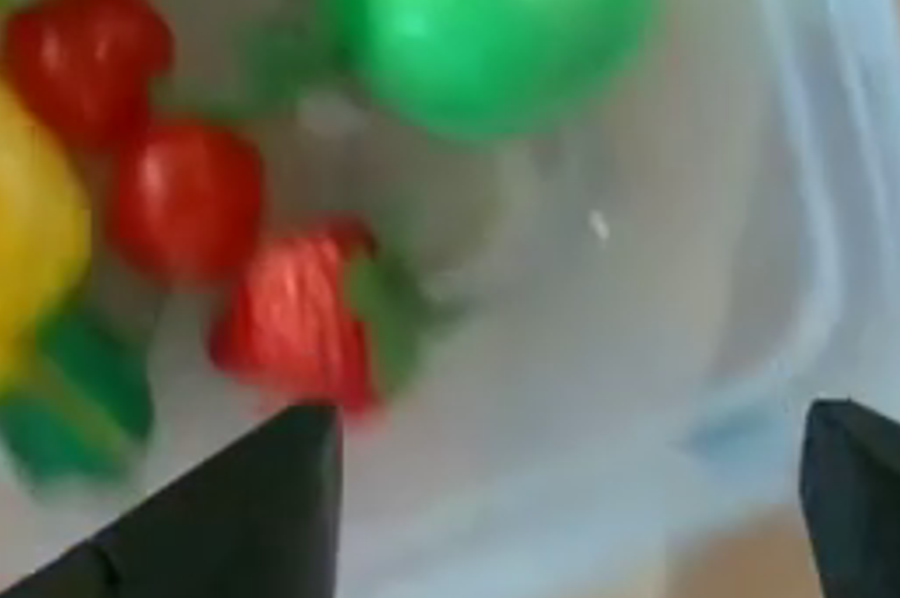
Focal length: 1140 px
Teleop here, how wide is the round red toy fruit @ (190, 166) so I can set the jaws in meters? 0.022
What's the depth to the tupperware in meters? 0.211
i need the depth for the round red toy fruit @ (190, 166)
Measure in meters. 0.163
